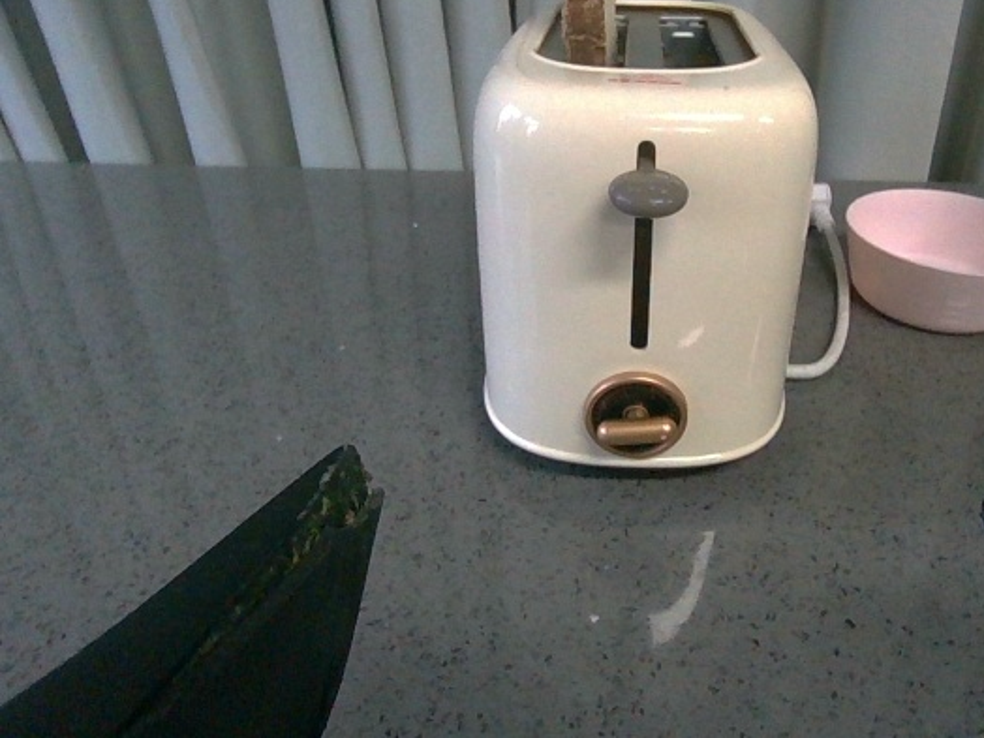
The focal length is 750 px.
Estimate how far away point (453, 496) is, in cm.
30.2
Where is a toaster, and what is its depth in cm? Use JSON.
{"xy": [645, 183], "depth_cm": 22.4}
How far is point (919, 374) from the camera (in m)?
0.378
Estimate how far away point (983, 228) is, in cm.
46.2
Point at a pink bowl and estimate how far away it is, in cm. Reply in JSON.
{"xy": [915, 267], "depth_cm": 39.0}
